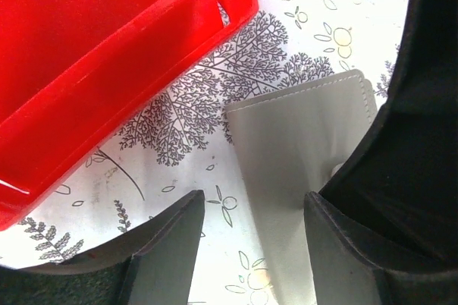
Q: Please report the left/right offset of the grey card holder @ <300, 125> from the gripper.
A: right 2.3 cm
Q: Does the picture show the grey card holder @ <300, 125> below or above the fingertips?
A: above
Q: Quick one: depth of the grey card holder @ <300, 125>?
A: 16.2 cm
